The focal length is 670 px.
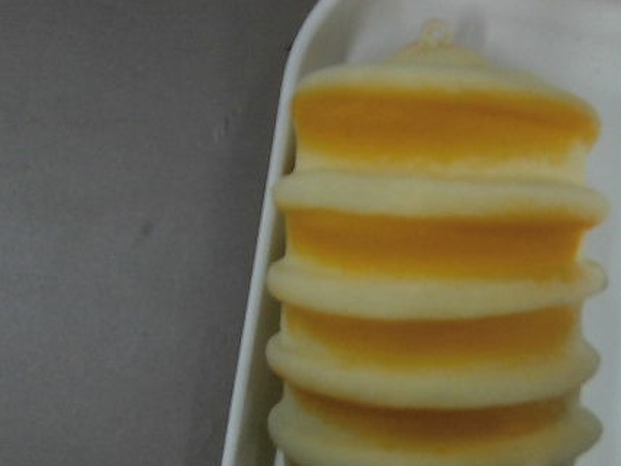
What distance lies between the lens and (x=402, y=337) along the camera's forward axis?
0.116 meters

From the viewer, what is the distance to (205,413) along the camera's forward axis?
16.8 centimetres

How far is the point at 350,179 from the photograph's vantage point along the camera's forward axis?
0.389 ft

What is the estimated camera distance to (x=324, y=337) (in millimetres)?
123

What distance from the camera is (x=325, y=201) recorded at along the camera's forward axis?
0.394 ft

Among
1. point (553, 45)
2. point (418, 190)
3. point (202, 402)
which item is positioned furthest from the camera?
point (202, 402)

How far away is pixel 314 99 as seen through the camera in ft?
0.401

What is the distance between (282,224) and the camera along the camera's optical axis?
5.76 inches

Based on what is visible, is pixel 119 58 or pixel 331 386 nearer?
pixel 331 386

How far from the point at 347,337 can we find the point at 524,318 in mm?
31

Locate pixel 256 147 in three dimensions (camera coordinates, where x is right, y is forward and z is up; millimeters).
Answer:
(-12, 155, 19)

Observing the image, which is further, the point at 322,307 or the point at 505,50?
the point at 505,50

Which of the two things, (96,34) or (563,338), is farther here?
(96,34)

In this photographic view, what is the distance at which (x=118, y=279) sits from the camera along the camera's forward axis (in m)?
0.164

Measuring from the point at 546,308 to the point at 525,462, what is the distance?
28mm

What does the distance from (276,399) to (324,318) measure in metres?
0.046

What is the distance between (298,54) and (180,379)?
0.083m

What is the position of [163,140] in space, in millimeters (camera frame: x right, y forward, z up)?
(-33, 158, 21)

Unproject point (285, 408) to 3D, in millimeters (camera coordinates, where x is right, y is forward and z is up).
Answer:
(-5, 134, -35)

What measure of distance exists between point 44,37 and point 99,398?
0.282ft

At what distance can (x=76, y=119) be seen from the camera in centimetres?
15.9

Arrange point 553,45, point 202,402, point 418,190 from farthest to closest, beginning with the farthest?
point 202,402, point 553,45, point 418,190

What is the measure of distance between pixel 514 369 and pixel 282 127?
6.8 centimetres
